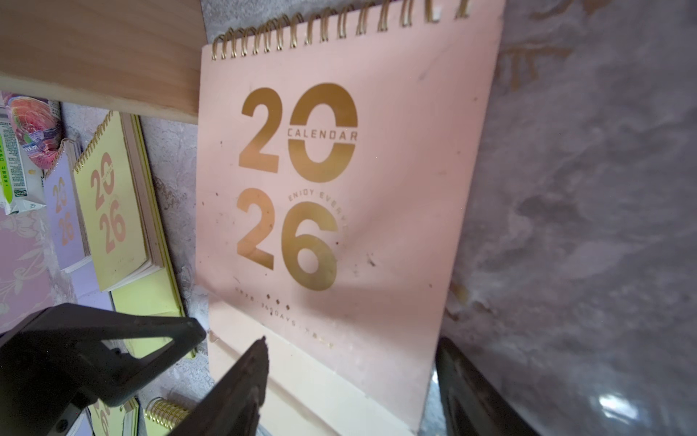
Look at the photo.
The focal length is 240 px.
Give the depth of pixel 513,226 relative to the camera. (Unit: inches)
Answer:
3.2 in
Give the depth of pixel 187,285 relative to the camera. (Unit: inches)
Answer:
8.1 in
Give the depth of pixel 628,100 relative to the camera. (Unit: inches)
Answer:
2.6 in
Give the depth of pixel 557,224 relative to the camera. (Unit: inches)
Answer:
3.0 in
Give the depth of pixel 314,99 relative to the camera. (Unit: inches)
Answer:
3.9 in
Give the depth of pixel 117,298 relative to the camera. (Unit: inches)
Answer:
11.0 in
